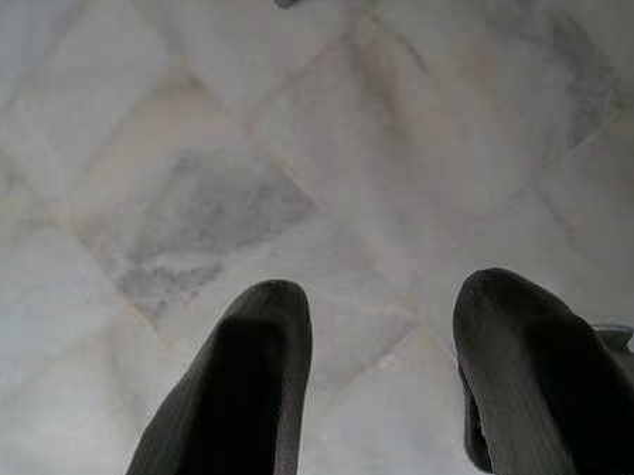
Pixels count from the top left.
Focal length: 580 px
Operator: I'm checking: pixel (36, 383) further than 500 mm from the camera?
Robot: yes
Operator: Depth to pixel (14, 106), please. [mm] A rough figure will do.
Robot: 801
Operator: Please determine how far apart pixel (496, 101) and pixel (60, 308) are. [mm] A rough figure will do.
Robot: 595
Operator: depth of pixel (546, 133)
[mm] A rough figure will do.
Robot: 641
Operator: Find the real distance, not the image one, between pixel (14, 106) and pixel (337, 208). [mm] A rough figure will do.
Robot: 472
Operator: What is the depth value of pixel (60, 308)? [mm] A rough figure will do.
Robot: 745
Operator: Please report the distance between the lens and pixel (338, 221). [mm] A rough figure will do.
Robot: 680
